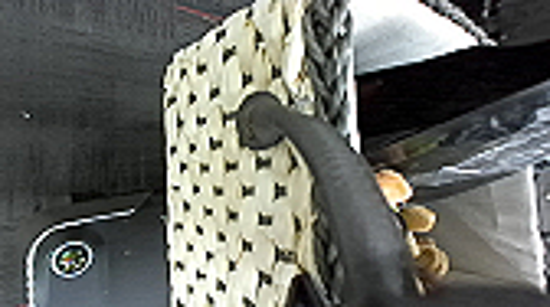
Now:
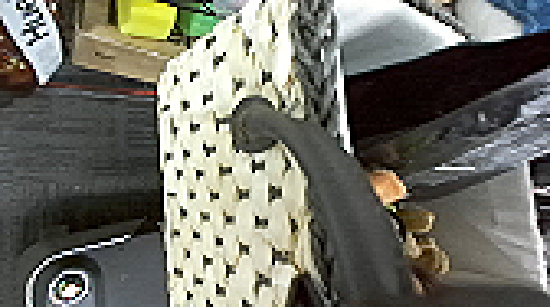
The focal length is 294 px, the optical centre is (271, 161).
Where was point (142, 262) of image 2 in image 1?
[145, 238]
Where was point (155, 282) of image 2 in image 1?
[157, 257]
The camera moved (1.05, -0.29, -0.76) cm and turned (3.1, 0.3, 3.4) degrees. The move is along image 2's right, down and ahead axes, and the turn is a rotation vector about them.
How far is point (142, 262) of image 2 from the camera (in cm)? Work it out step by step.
In image 1: (145, 238)
Lens distortion: small
Without the rotation = (145, 238) rotated by (-3.1, -0.3, -3.4) degrees = (146, 263)
Disparity in x = 146 - 142 = 4 px, too small to triangulate
Estimated depth ~ 51.8 cm
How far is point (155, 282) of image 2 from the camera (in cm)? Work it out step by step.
In image 1: (157, 257)
Lens distortion: small
Without the rotation = (157, 257) rotated by (-3.1, -0.3, -3.4) degrees = (159, 282)
Disparity in x = 159 - 155 = 4 px, too small to triangulate
Estimated depth ~ 52.4 cm
